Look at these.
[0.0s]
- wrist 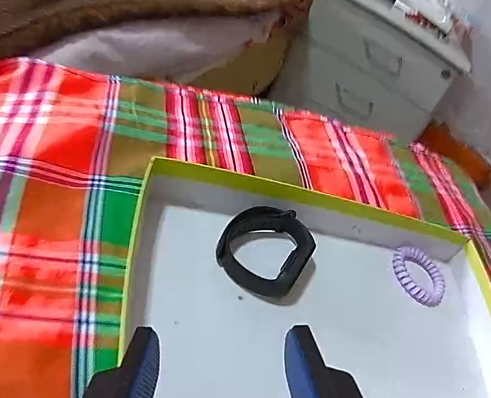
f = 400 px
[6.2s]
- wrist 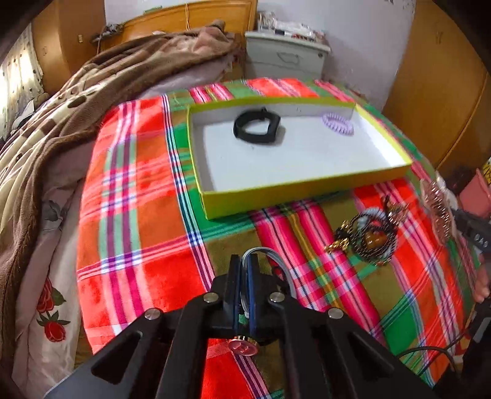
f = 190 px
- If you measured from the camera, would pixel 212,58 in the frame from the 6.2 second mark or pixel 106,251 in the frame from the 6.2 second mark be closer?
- Pixel 106,251 in the frame from the 6.2 second mark
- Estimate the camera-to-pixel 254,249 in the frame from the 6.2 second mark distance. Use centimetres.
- 13.8 centimeters
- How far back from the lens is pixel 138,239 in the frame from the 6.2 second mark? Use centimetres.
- 14.0 centimeters
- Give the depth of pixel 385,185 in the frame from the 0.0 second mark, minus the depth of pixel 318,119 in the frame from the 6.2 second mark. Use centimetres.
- 12.0 centimeters
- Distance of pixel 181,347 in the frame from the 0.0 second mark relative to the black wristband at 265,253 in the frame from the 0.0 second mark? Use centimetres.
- 8.9 centimeters
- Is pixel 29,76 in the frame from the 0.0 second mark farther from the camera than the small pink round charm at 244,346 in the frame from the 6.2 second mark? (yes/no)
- Yes
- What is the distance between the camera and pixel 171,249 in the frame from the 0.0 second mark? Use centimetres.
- 23.0 centimeters
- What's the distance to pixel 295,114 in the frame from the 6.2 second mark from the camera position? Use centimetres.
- 25.0 centimeters
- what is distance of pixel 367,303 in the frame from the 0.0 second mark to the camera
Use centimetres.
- 25.8 centimeters
